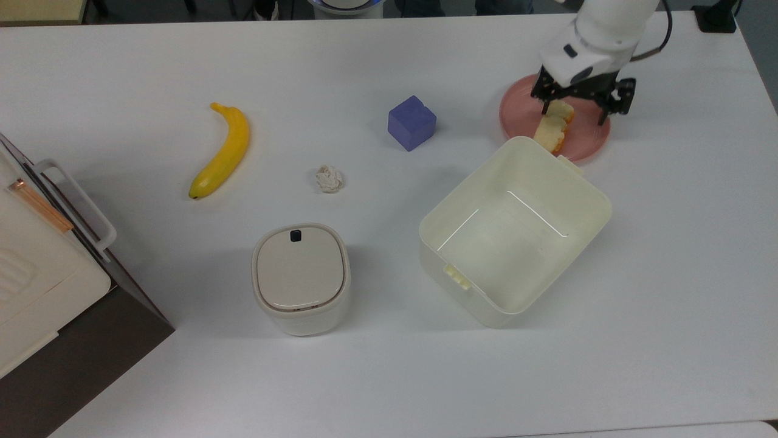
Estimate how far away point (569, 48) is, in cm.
72.7
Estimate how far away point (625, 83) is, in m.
0.82
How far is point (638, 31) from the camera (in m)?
0.69
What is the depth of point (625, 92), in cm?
81.4
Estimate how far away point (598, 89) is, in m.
0.79
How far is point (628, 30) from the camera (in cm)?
67.5
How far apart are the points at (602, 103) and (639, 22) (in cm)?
19.6
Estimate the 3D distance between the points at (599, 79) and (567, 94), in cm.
8.0
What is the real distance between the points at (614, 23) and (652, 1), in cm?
4.6
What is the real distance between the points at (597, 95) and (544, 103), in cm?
9.5
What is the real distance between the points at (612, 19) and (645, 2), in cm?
3.9
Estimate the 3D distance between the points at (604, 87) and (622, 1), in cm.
17.9
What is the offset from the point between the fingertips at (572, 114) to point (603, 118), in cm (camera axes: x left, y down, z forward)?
-3.9, 1.2, -3.2
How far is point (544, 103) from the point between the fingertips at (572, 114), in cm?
5.8
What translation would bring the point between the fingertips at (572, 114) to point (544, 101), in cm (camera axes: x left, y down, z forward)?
5.3, -1.8, -2.1
